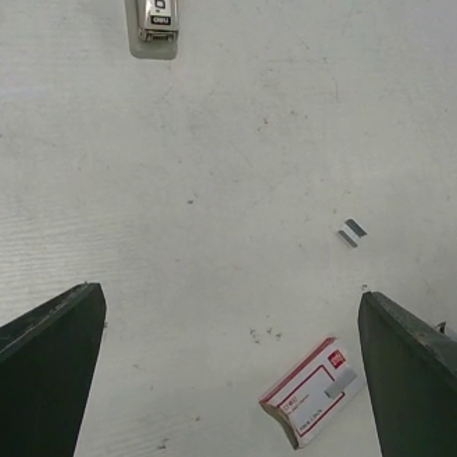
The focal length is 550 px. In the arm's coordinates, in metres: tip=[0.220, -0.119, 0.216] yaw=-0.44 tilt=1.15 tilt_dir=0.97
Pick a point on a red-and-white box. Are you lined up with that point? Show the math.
Red-and-white box: pixel (320, 385)
Spot straight below the gripper: (127, 338)
Gap right in the image ≈ 0.126 m
Gap up in the image ≈ -0.027 m
Image right, in the arm's axes = (cos(yaw), sin(yaw)) = (cos(-0.44), sin(-0.44)) = (0.905, -0.426)
Image up, in the arm's axes = (-sin(yaw), cos(yaw)) = (0.426, 0.905)
Move = gap right × image right + gap up × image up = 0.126 × (0.905, -0.426) + (-0.027) × (0.426, 0.905) = (0.103, -0.078) m
Goal = tip + move = (0.220, -0.119) + (0.103, -0.078) = (0.323, -0.197) m
Length of the move = √(0.103² + (-0.078)²) = 0.129 m
Lined up (within 0.02 m)? 0.129 ≥ 0.02, so no
